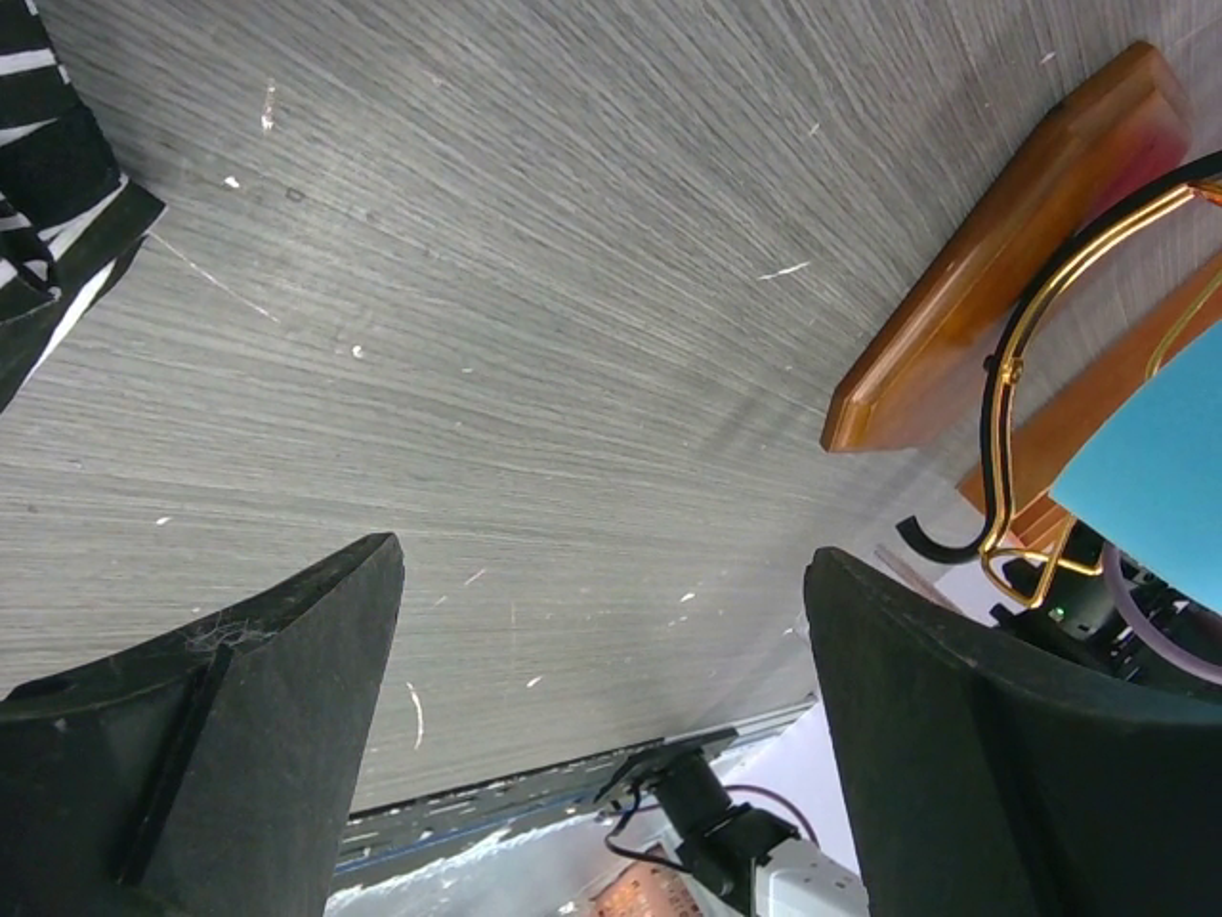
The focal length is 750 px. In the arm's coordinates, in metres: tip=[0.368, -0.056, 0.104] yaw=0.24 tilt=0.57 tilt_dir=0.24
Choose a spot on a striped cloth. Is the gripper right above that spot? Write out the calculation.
Striped cloth: pixel (48, 211)
Spot straight below the gripper: (415, 295)
Offset right in the picture ≈ -0.062 m
Offset up in the picture ≈ 0.056 m
Picture right, in the arm's axes = (cos(yaw), sin(yaw)) = (cos(0.24), sin(0.24)) = (0.971, 0.238)
Picture up, in the arm's axes = (-sin(yaw), cos(yaw)) = (-0.238, 0.971)
Move = offset right * picture right + offset up * picture up = -0.062 * (0.971, 0.238) + 0.056 * (-0.238, 0.971) = (-0.074, 0.040) m
Goal = tip + move = (0.368, -0.056) + (-0.074, 0.040) = (0.294, -0.016) m
Distance to move = sqrt((-0.074)^2 + 0.040^2) = 0.084 m
Lined up (within 0.02 m)? 0.084 >= 0.02, so no
